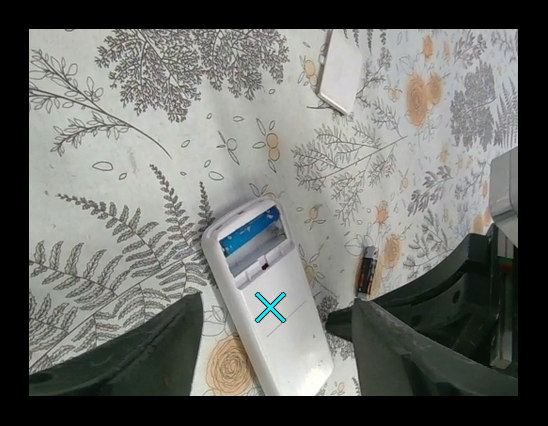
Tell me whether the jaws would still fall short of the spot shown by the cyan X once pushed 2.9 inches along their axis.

no

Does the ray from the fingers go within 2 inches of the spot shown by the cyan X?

no

